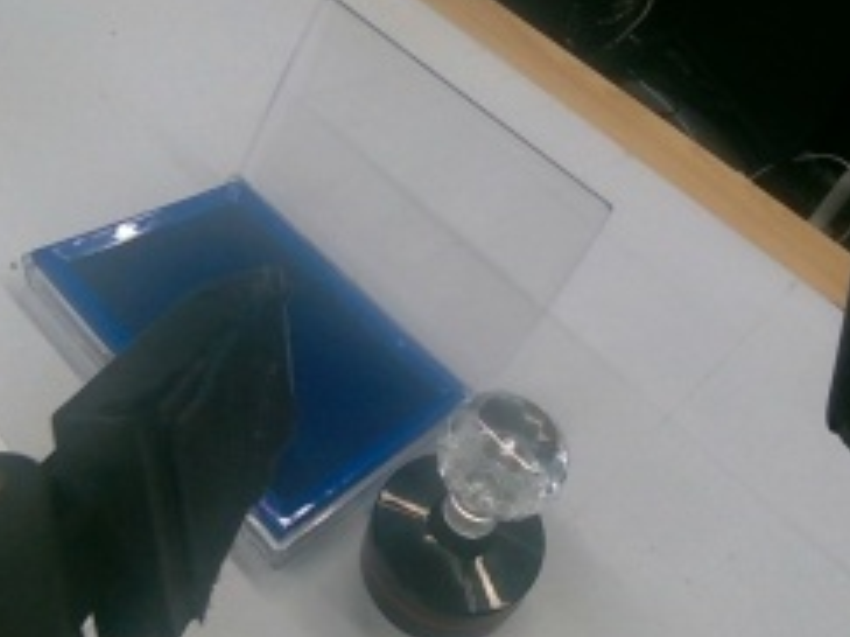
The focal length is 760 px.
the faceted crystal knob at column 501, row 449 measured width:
3 cm
